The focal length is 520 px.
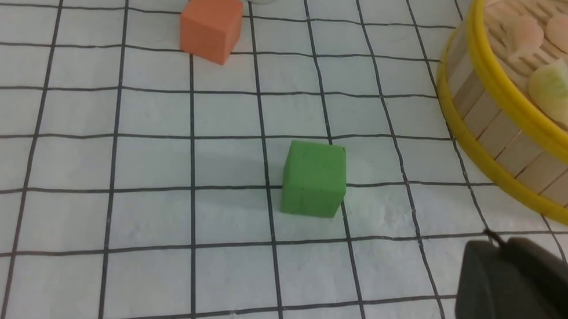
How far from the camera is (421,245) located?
33.7cm

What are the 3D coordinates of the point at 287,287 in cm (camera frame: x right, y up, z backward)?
(0.2, -7.5, -30.8)

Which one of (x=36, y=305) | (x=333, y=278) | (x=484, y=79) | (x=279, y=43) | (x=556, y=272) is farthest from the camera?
(x=279, y=43)

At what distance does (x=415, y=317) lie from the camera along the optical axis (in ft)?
1.017

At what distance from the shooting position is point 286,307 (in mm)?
301

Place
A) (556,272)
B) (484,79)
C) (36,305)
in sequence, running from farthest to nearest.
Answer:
(484,79), (36,305), (556,272)

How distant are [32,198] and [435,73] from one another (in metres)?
0.307

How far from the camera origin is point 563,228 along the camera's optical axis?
36.0 cm

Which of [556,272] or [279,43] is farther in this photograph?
[279,43]

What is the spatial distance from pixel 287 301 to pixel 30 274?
142 mm

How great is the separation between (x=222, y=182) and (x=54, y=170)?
0.102 metres

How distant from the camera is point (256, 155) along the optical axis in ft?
1.161

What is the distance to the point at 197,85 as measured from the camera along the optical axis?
379mm

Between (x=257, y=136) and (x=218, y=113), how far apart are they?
32 mm

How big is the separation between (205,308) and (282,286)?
0.046 m

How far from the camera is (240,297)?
300 millimetres

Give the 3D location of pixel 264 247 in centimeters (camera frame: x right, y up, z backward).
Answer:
(-1.2, -5.4, -31.9)

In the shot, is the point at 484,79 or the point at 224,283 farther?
the point at 484,79

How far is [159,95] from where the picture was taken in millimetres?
369

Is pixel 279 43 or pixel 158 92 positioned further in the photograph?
pixel 279 43

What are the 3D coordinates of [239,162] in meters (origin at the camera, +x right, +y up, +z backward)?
(-0.030, -0.002, -0.349)

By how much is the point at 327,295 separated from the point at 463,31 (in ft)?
0.718

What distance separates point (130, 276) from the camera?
29.7cm
